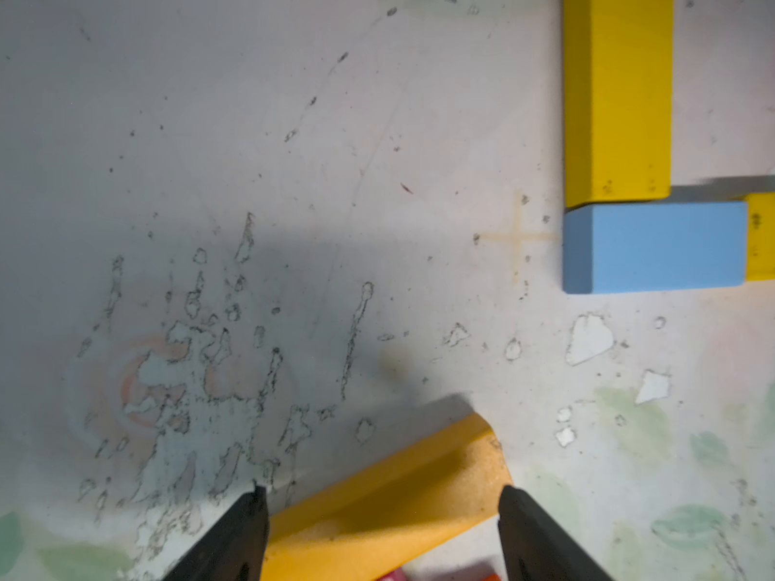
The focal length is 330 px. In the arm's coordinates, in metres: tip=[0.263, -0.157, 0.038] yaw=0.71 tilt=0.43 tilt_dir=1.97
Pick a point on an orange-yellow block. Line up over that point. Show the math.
Orange-yellow block: pixel (396, 502)
Spot straight below the gripper: (374, 448)
Offset right in the image ~ 0.007 m
Offset up in the image ~ -0.014 m
Image right, in the arm's axes = (cos(yaw), sin(yaw)) = (cos(0.71), sin(0.71)) = (0.758, 0.652)
Image up, in the arm's axes = (-sin(yaw), cos(yaw)) = (-0.652, 0.758)
Move = offset right * image right + offset up * image up = 0.007 * (0.758, 0.652) + (-0.014) * (-0.652, 0.758) = (0.014, -0.006) m
New position = tip + move = (0.263, -0.157) + (0.014, -0.006) = (0.277, -0.163) m
Length of the move = sqrt(0.014**2 + (-0.006)**2) = 0.015 m
Already lined up (within 0.02 m)? 0.015 < 0.02, so yes
